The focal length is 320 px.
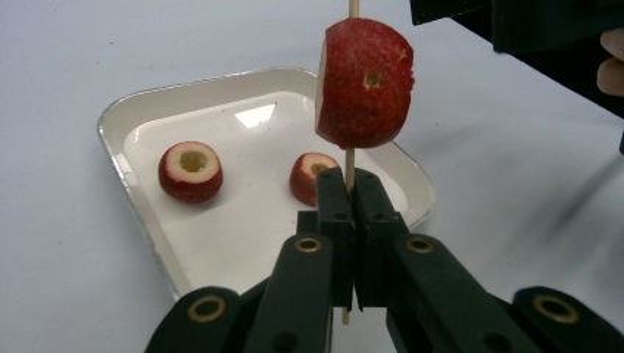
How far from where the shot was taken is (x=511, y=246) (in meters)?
0.20

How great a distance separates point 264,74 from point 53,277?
0.17 metres

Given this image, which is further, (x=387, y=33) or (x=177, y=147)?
(x=177, y=147)

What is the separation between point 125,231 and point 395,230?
0.13 meters

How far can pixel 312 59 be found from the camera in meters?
0.29

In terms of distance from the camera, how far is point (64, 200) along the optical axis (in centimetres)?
15.2

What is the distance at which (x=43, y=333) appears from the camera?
11.7 cm

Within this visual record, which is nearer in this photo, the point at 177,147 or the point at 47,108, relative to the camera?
the point at 177,147

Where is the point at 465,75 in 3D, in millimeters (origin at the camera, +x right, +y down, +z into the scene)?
(168, -110, 347)

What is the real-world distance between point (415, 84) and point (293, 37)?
128mm

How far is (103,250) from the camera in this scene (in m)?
0.14

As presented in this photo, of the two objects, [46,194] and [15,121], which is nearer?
[46,194]

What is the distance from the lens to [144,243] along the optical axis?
0.15 meters

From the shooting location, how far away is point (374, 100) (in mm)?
75

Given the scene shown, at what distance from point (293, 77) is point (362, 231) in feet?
0.62

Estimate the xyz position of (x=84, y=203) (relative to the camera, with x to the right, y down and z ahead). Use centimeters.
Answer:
(-11.0, 1.3, 15.3)

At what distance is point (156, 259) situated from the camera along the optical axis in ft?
0.41
